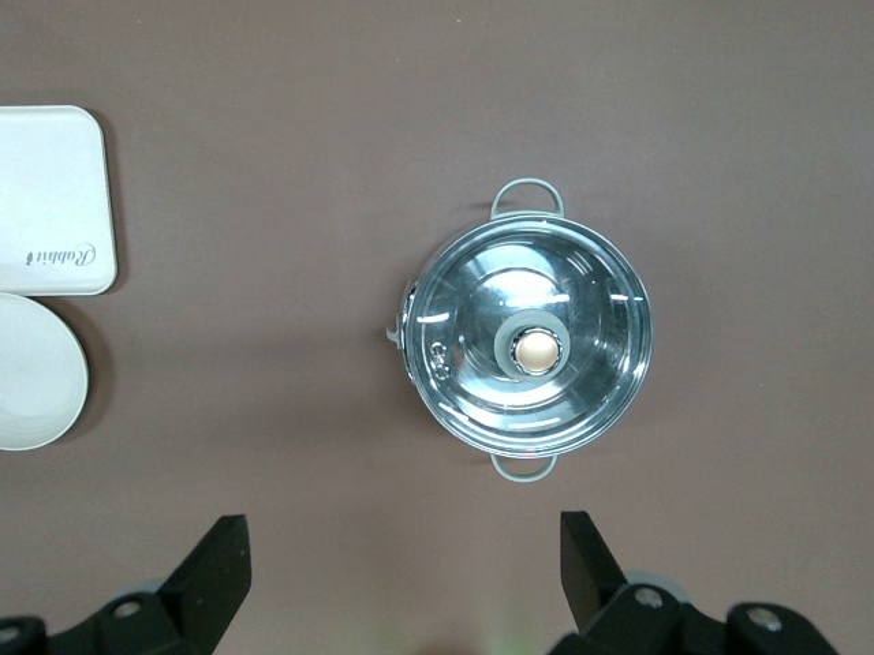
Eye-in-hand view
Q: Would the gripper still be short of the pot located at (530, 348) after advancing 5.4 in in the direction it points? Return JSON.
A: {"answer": true}
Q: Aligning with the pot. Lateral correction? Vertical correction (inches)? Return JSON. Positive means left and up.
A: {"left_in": -3.7, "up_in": 0.3}
